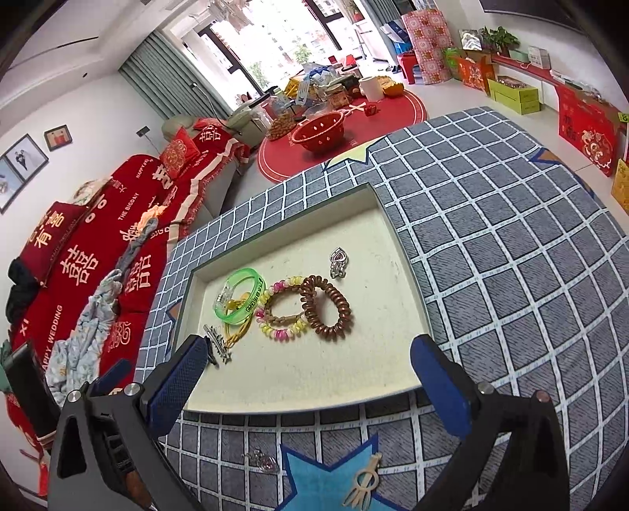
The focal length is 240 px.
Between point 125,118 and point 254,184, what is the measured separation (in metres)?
2.04

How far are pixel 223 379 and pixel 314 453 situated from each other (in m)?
0.13

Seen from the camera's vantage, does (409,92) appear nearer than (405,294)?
No

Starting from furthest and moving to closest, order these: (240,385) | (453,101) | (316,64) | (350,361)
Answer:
(453,101) > (316,64) > (240,385) > (350,361)

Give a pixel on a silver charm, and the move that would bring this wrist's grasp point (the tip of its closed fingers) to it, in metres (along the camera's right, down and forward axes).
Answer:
(338, 261), offset (0.030, -0.043, 0.114)

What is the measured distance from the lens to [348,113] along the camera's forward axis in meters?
0.78

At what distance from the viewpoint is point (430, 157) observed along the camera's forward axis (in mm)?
271

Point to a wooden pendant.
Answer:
(364, 484)

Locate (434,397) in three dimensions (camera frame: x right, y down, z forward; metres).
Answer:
(0.051, 0.052, 0.077)

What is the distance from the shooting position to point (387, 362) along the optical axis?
0.563ft

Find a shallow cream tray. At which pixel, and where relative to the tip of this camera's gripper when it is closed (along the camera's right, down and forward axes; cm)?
(393, 353), offset (6.6, 3.1, 4.4)

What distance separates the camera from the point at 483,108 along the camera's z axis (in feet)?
0.87

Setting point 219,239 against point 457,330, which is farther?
point 219,239

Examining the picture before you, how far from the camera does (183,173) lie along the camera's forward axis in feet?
5.44

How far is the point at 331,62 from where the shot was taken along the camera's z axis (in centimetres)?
110.4

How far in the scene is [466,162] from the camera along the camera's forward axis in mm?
234

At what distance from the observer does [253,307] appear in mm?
265

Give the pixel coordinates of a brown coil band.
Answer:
(326, 308)

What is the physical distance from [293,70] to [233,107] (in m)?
1.47

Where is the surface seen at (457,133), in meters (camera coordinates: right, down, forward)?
(0.222, -0.201, 0.268)

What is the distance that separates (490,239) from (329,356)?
18.2 centimetres

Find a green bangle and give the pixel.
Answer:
(240, 295)
